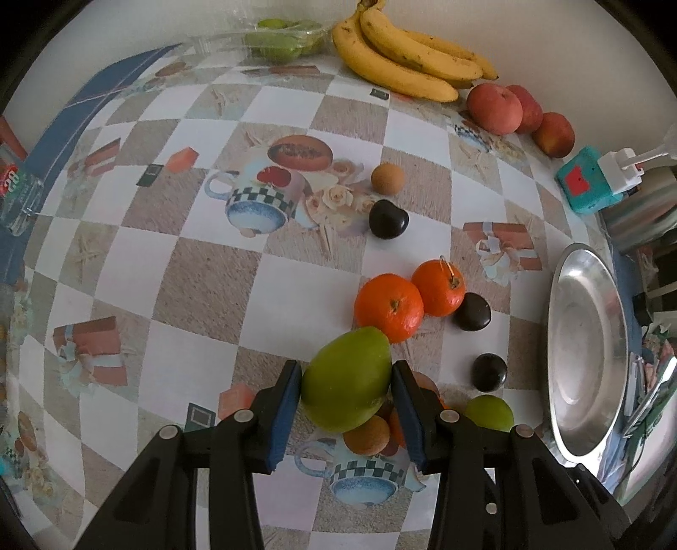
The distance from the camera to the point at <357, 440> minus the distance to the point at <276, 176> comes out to -4.8 cm.
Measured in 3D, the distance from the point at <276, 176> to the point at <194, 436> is 17.9 cm.
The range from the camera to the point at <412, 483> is 14.6 cm.
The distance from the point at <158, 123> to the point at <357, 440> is 33.1 cm.
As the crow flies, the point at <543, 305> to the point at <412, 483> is 20.0 cm.
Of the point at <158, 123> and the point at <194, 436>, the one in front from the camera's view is the point at <194, 436>.
